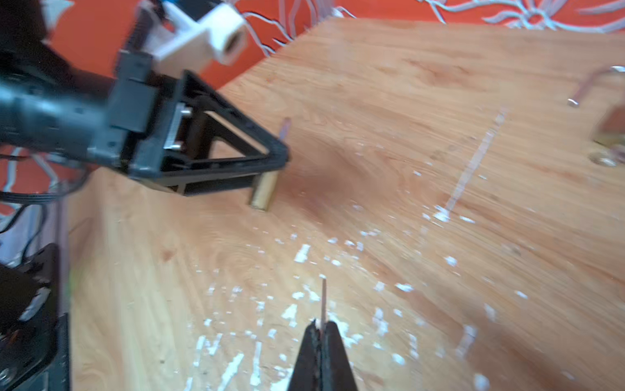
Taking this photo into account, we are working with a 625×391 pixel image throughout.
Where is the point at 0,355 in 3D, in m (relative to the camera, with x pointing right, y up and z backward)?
(-0.328, -0.157, -0.312)

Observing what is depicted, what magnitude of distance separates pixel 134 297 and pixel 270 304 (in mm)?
170

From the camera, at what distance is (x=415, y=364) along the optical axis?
19.8 centimetres

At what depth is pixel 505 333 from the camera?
191mm

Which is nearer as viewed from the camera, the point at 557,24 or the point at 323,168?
the point at 323,168

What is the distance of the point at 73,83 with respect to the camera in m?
0.171

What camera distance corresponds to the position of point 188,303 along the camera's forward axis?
29.1 centimetres

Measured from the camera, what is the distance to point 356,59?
0.520 metres

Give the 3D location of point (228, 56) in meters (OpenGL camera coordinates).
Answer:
(-0.070, 0.110, -0.229)

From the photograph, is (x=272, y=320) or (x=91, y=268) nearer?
(x=272, y=320)

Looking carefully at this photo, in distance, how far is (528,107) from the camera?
0.310 meters

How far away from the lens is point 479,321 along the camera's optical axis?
201 millimetres

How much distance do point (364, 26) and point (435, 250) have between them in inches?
22.08

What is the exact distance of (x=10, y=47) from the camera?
14.8 centimetres

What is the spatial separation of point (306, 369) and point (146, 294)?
30.8 cm

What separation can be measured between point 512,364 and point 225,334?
0.222 m

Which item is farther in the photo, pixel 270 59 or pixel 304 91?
pixel 270 59

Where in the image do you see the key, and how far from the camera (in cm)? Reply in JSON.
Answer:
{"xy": [323, 300], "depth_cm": 23.7}
